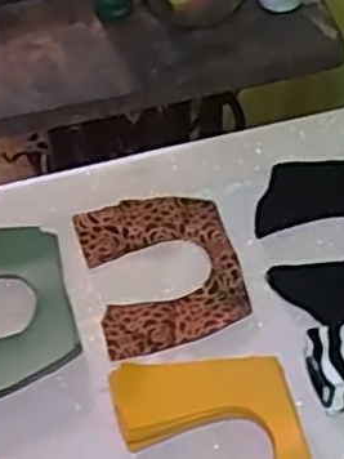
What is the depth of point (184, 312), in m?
0.691
